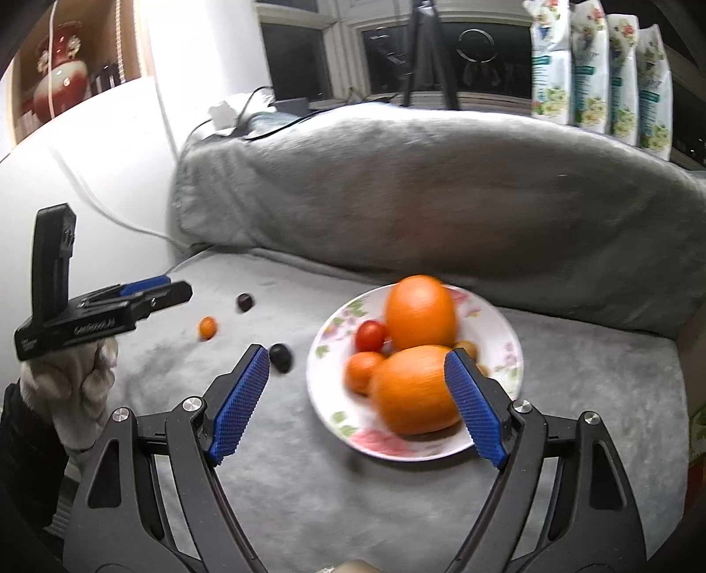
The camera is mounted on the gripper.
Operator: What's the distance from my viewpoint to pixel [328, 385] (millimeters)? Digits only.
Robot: 211
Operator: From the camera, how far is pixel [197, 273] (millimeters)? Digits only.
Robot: 424
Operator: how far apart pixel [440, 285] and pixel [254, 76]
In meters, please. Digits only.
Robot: 0.654
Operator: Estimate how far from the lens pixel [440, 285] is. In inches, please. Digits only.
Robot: 8.8
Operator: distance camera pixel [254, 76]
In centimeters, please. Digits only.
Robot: 49.7
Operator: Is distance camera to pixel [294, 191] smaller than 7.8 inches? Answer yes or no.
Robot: No
